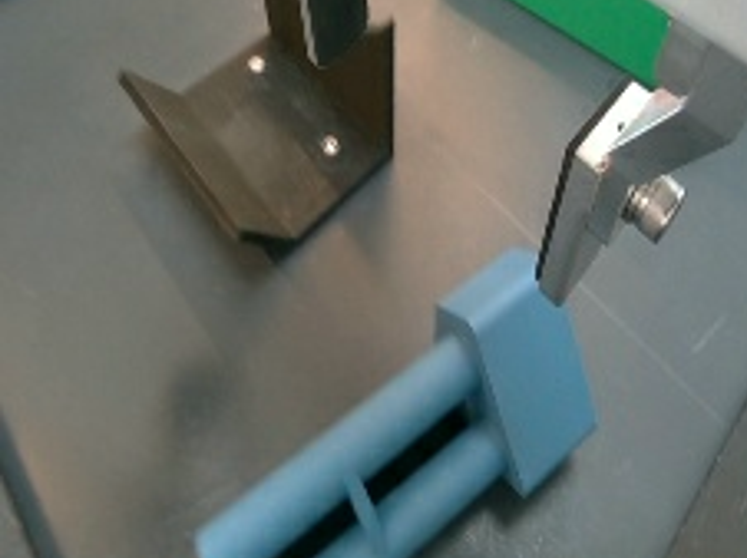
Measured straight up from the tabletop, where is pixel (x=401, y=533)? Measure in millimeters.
28mm

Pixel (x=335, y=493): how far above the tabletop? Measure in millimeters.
46mm

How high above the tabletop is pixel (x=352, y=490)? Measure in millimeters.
45mm

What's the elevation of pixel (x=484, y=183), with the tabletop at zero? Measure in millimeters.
0mm

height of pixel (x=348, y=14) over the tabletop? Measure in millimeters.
131mm

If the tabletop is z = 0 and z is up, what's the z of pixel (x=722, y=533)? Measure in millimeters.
20mm

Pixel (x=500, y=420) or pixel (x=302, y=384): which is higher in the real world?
pixel (x=500, y=420)

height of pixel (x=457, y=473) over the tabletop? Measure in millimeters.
29mm

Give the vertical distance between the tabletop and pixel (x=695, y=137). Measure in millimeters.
169mm

